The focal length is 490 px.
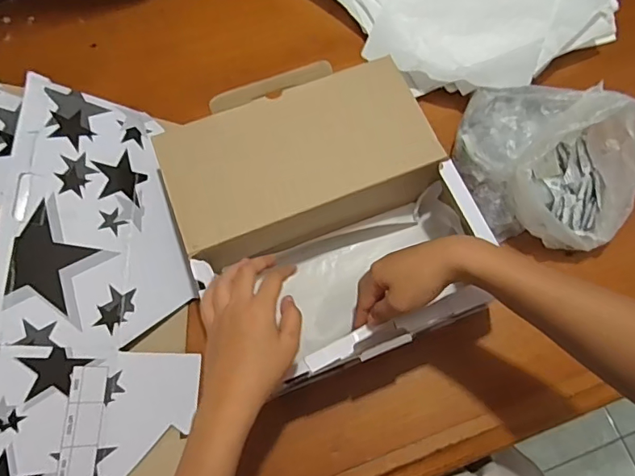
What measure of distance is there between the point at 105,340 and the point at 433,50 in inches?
20.25

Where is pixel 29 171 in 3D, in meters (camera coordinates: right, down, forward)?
(-0.279, -0.065, 0.484)

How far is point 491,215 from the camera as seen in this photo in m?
0.55

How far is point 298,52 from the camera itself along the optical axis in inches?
25.28

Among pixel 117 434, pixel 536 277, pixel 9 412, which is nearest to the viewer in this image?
pixel 536 277

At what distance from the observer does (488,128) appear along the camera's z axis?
54.1 centimetres

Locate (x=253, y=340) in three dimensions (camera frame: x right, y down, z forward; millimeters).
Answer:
(-49, 80, 382)

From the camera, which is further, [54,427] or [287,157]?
[287,157]

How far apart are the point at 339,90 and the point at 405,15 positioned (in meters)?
0.20

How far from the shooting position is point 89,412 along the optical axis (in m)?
0.47

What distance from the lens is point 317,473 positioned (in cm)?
49.6

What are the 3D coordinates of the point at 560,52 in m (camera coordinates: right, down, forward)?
(0.309, -0.236, 0.603)

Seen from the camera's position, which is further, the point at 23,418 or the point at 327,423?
the point at 327,423

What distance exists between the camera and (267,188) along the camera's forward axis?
523mm

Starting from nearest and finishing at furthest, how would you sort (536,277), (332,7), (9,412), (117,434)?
(536,277)
(9,412)
(117,434)
(332,7)

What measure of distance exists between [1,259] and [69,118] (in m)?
0.16

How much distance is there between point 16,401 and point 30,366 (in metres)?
0.03

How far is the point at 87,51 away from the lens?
66.7 cm

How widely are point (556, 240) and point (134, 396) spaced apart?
18.63 inches

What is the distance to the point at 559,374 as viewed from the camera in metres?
0.50

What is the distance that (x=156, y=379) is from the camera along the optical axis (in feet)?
1.67

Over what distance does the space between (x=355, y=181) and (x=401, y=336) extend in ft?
0.57

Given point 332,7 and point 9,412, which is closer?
point 9,412
